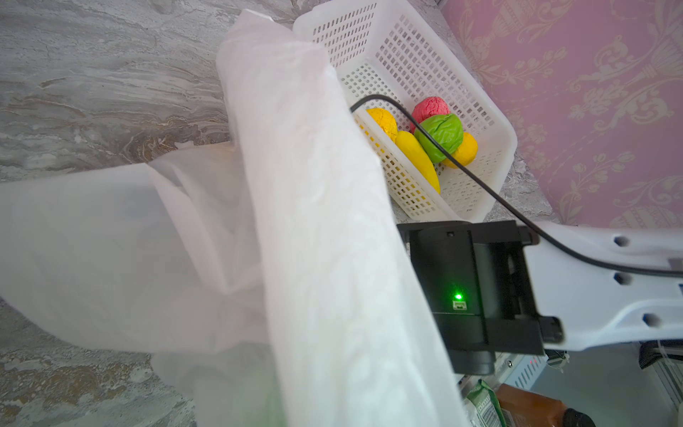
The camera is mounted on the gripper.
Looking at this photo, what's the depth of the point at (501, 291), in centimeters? 13.2 cm.
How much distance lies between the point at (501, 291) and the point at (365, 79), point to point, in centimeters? 43.8 cm.
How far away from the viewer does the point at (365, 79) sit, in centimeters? 46.7 cm.
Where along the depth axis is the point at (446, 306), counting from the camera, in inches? 5.5 in.
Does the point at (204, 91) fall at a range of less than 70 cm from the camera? Yes.
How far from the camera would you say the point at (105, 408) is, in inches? 8.4 in.
